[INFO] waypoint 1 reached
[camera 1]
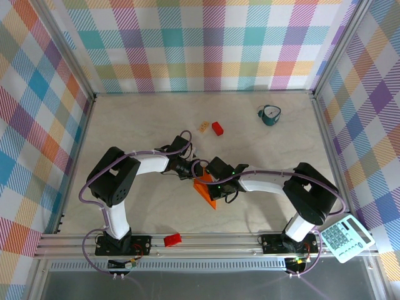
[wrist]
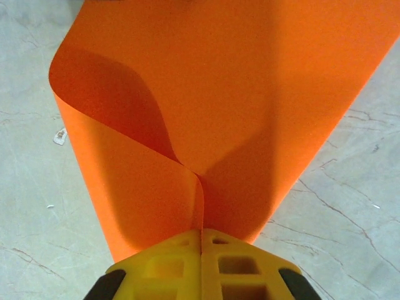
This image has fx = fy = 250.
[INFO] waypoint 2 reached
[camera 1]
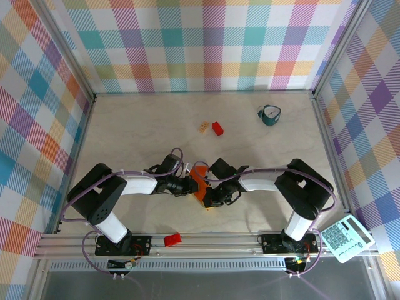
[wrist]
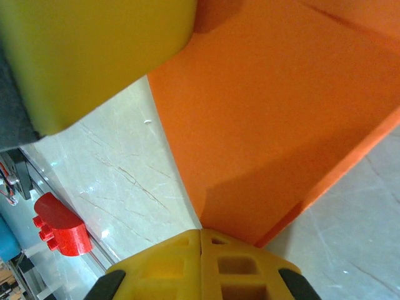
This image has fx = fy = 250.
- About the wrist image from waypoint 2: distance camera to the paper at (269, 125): 56 mm
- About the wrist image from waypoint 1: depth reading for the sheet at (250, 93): 76 mm
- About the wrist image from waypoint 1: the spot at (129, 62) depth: 87 mm
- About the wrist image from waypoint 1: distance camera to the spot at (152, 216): 96 mm
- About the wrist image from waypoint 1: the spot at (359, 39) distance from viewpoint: 66 mm
